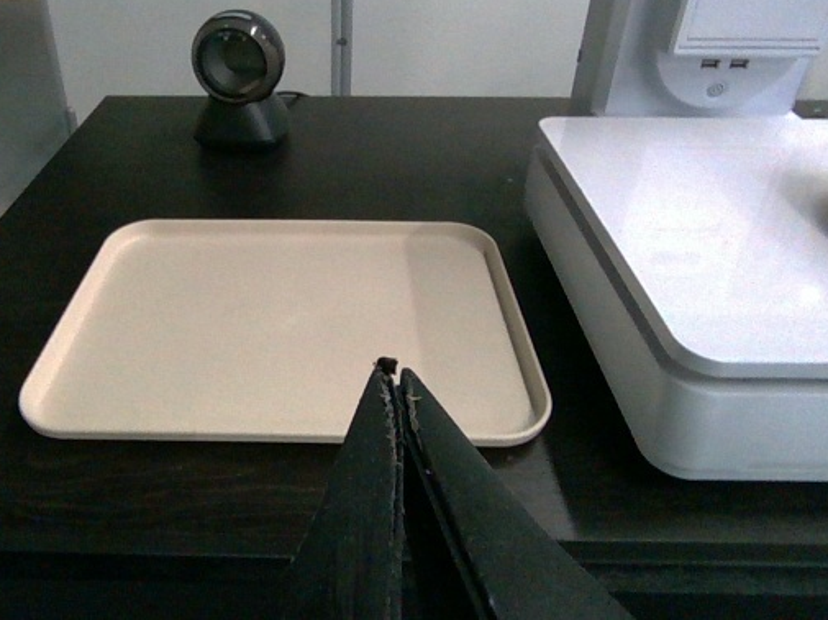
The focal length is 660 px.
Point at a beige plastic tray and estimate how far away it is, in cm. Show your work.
Location: (202, 328)
Edge pixels: (56, 326), (526, 335)
Size in the image = √((526 − 56)² + (335 − 326)²) = 470 px
Actual size ≈ 30.3 cm
Depth = focal length × actual size / size in the image = 660 × 30.3 / 470 = 42.5 cm
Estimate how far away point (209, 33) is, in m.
0.64
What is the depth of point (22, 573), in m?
0.32
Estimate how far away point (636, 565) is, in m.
0.31
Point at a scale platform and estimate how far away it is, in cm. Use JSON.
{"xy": [733, 405], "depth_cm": 29.8}
